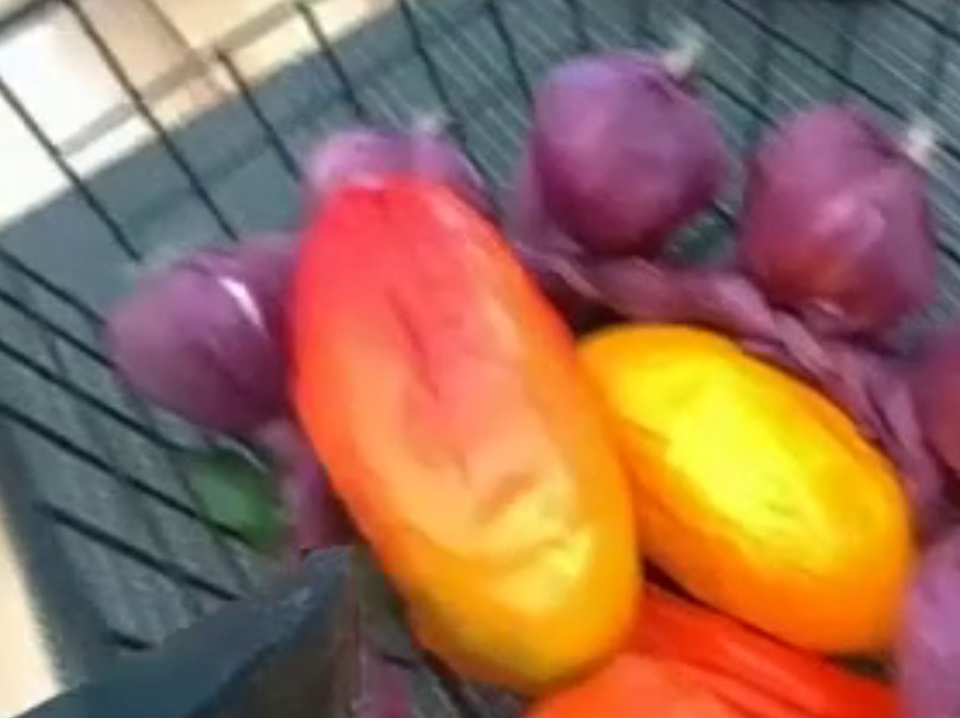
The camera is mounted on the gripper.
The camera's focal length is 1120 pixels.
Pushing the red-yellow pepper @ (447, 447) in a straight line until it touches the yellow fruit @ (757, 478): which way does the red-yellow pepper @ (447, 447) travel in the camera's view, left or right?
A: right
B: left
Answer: A
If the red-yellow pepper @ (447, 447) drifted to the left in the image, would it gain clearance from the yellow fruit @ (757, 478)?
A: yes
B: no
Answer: A
